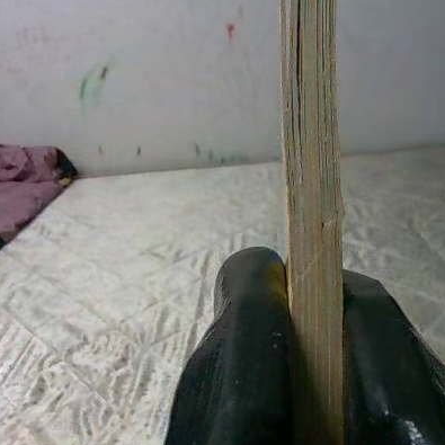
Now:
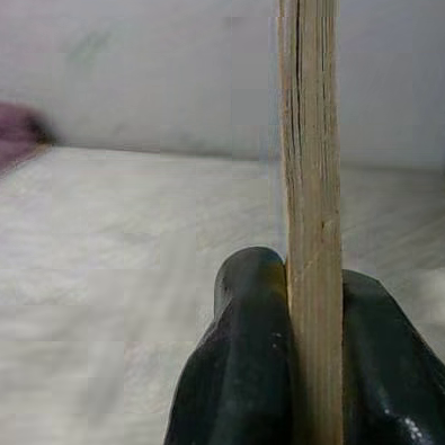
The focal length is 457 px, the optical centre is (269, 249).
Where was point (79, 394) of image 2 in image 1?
[144, 416]
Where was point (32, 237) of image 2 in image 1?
[73, 272]
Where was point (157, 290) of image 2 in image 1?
[198, 306]
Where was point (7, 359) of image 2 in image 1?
[73, 392]
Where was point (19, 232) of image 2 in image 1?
[61, 269]
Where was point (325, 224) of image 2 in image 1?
moved
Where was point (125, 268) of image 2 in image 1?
[165, 289]
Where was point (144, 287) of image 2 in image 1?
[186, 305]
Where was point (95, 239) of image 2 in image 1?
[132, 265]
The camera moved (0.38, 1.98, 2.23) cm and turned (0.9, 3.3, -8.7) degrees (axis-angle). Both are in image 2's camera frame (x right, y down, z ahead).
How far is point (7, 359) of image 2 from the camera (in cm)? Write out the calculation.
Same point in image 1: (73, 392)
Lens distortion: small
Without the rotation = (73, 392) rotated by (-0.9, -3.3, 8.7) degrees = (19, 370)
Parallax in x = 19 − 7 = 12 px
Pixels from centre = 19 − 269 = -250 px
Depth = (focal length × move right − pixels from centre × move ahead) / parallax = (457 × 0.38 − (-250) × 2.23) / 12 = (173.66 − (-557.5)) / 12 = 731.16 / 12 = 60.9 cm
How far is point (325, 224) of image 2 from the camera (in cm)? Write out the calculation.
Same point in image 1: it moved, so can't triangulate
Depth by eye ≈ 7.0 cm
